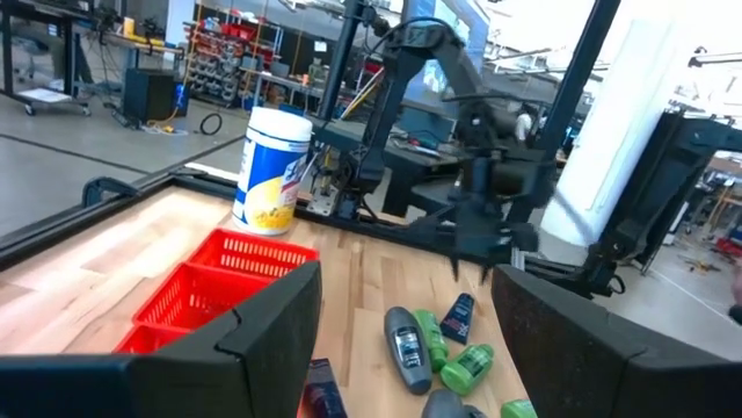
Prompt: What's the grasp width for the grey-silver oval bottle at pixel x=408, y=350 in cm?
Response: 4.1 centimeters

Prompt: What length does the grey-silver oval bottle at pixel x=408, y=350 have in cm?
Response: 11.6 centimeters

